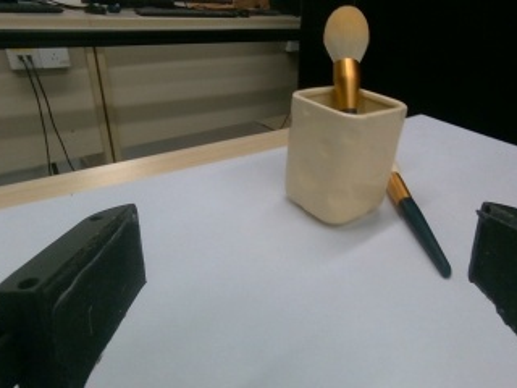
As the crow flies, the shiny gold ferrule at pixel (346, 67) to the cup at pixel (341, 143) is 91 mm.
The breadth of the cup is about 95 mm.
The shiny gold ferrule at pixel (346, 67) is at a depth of 327 mm.
